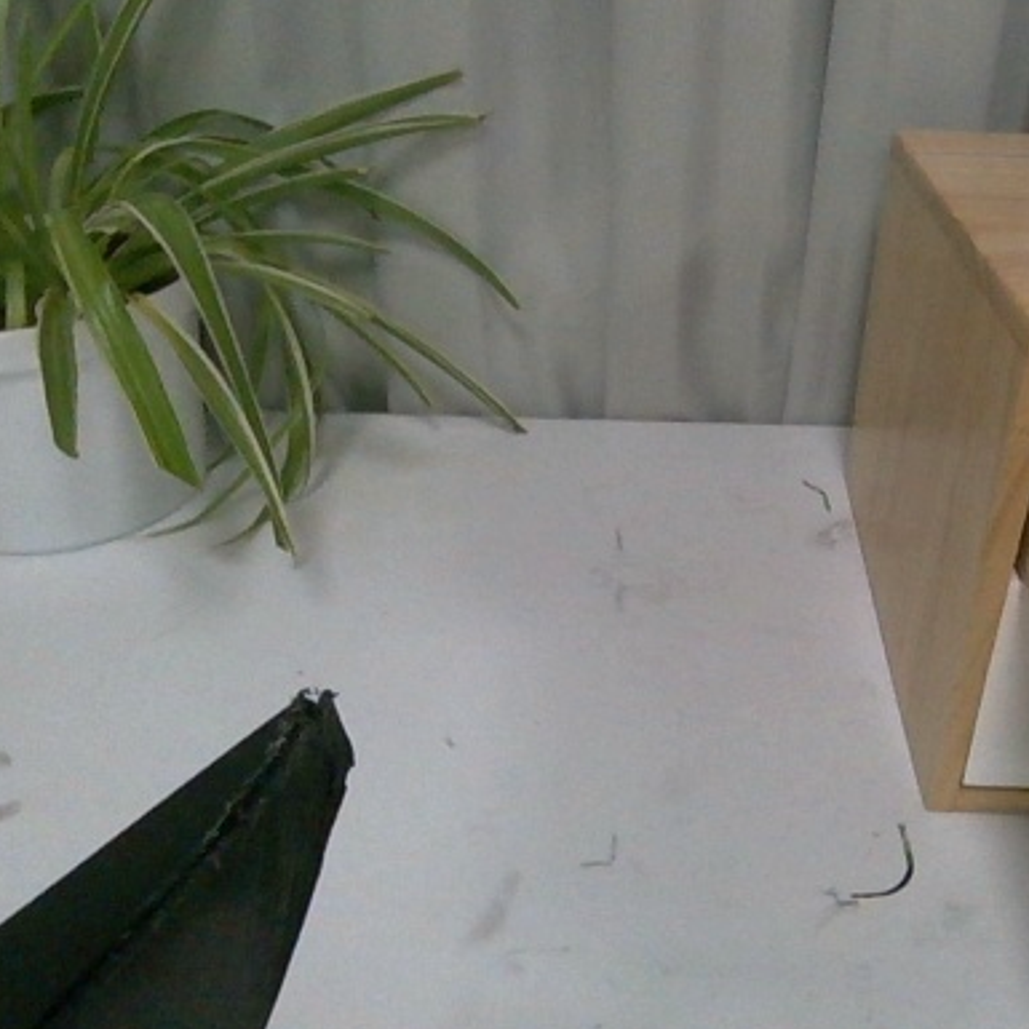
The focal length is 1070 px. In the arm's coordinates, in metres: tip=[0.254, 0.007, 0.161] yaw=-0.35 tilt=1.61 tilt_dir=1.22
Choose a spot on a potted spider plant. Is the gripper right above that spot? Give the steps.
Potted spider plant: at (49, 335)
Going straight down, the gripper lands: below the image
Error right in the image ≈ -0.246 m
Error up in the image ≈ 0.312 m
Image right, in the arm's axes = (cos(yaw), sin(yaw)) = (cos(-0.35), sin(-0.35)) = (0.939, -0.343)
Image up, in the arm's axes = (-sin(yaw), cos(yaw)) = (0.343, 0.939)
Move = error right × image right + error up × image up = -0.246 × (0.939, -0.343) + 0.312 × (0.343, 0.939) = (-0.124, 0.377) m
Goal = tip + move = (0.254, 0.007) + (-0.124, 0.377) = (0.130, 0.384) m
Distance to move = √((-0.124)² + 0.377²) = 0.397 m
Lined up (within 0.02 m)? 0.397 ≥ 0.02, so no
